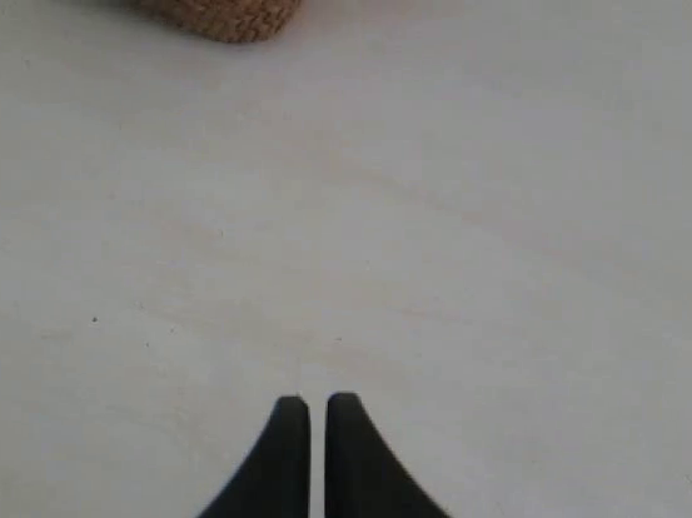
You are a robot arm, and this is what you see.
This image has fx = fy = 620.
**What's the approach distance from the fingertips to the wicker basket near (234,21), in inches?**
8.8 in.

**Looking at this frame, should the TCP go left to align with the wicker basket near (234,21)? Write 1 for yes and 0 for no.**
1

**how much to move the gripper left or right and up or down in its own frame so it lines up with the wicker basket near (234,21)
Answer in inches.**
Left by 1.5 in, then up by 3.2 in.

